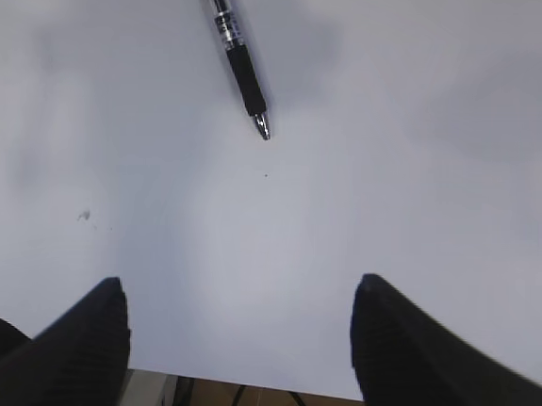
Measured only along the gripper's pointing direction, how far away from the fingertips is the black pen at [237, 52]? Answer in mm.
162 mm
